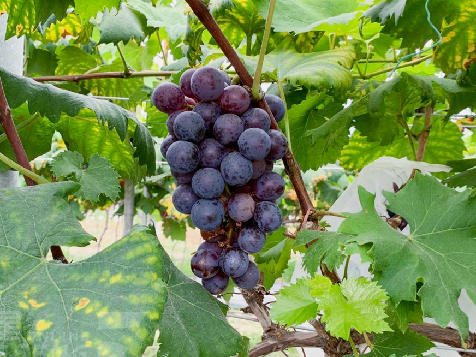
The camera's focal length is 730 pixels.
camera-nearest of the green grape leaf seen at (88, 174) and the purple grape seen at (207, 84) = purple grape
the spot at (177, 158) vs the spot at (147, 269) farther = spot at (177, 158)
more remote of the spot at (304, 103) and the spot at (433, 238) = spot at (304, 103)
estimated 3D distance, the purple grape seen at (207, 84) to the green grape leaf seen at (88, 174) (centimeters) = 16.5
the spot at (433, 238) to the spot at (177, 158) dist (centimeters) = 19.3
